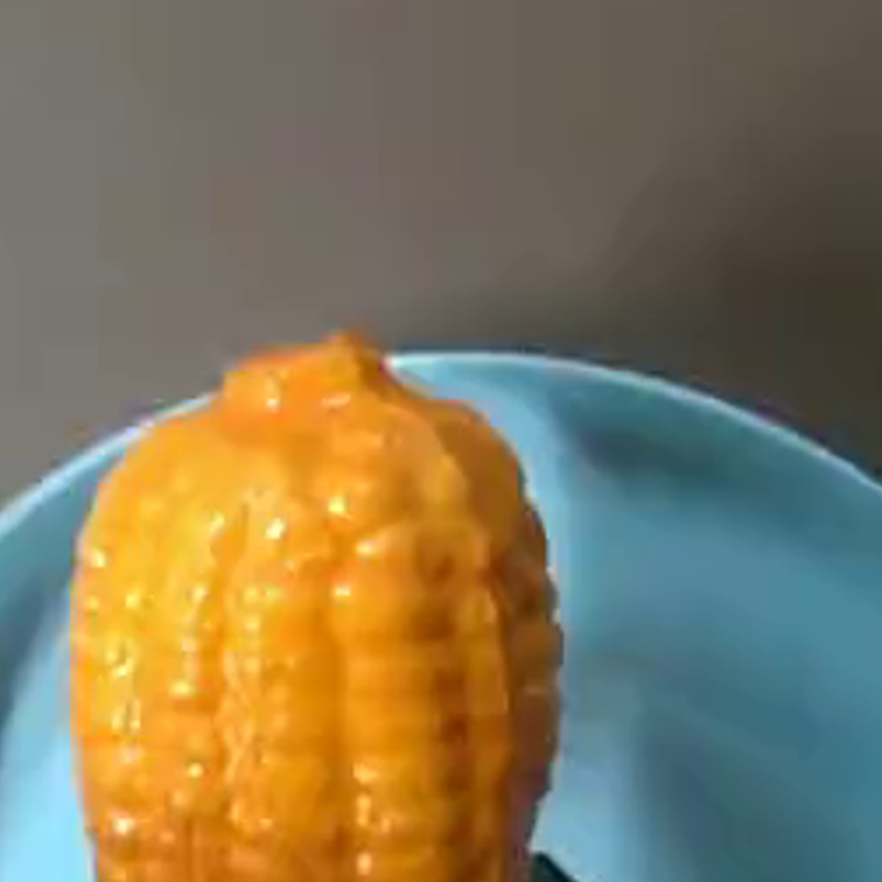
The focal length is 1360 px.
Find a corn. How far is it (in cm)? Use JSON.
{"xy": [309, 715], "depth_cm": 10.1}
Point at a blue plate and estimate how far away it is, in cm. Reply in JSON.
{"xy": [855, 747], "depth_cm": 20.2}
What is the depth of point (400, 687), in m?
0.102
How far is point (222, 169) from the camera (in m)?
0.200
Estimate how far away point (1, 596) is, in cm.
19.9
